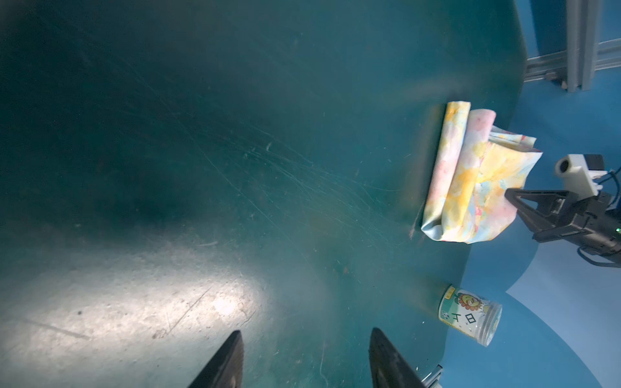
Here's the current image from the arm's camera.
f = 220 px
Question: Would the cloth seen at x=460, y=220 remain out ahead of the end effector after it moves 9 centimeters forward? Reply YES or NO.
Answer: YES

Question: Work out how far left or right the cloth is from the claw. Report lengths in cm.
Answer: That's 21.2 centimeters right.

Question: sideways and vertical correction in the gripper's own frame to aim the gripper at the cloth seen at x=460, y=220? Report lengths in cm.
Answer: It's 21.2 centimeters right and 6.9 centimeters down.

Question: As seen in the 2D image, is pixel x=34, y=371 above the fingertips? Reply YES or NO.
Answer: NO.

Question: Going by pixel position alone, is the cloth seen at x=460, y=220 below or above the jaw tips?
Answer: In the photo, the cloth seen at x=460, y=220 is above the jaw tips.

